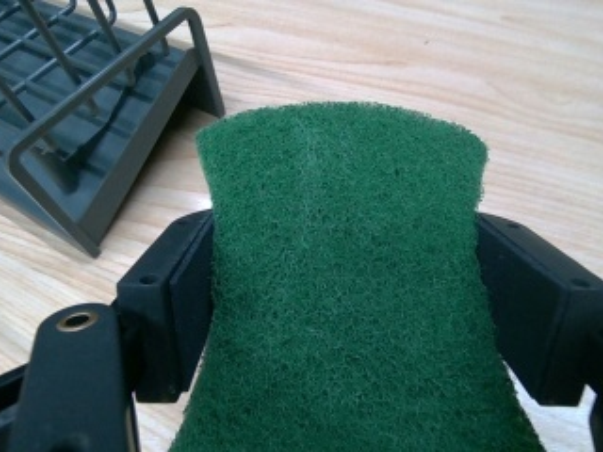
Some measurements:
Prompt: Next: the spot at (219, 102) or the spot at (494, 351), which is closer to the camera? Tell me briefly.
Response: The spot at (494, 351), by the look of it.

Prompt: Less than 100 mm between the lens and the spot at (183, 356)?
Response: Yes.

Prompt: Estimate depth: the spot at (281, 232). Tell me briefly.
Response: Roughly 83 mm.

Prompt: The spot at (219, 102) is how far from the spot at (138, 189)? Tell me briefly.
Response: roughly 57 mm

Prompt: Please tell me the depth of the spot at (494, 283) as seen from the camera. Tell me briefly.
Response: About 83 mm from the camera.

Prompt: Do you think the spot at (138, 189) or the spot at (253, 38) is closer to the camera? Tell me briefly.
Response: Should be the spot at (138, 189).

